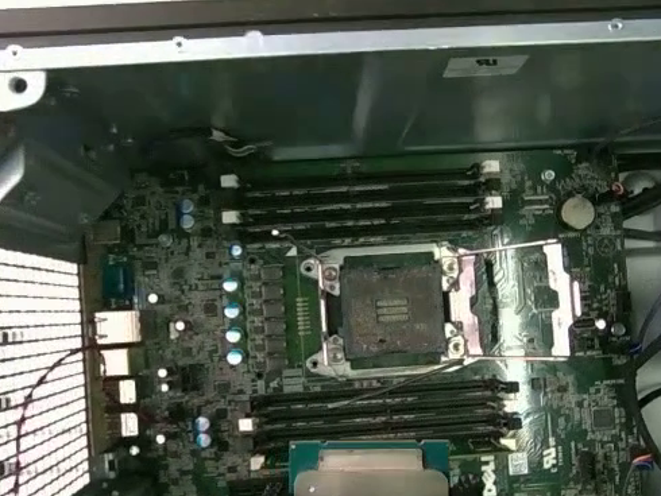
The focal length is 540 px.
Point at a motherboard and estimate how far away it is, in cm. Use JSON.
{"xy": [408, 298], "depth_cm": 31.2}
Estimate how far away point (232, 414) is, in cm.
30.9
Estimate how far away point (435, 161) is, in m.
0.317
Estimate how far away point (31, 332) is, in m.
0.221
